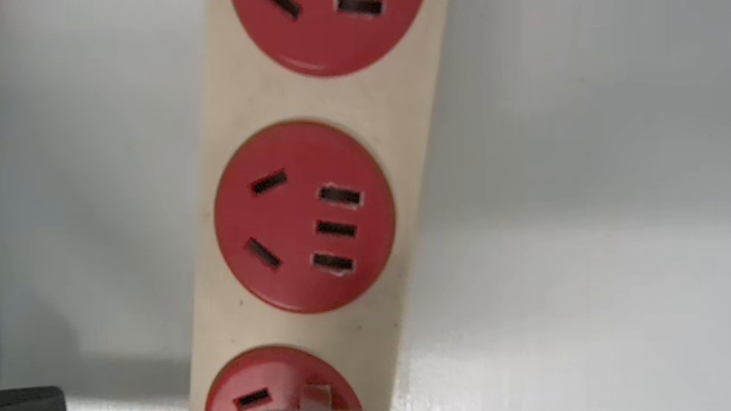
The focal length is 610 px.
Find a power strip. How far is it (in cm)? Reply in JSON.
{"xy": [328, 13], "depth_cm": 11.1}
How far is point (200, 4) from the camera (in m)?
0.145
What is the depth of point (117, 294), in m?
0.170
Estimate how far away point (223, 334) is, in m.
0.135
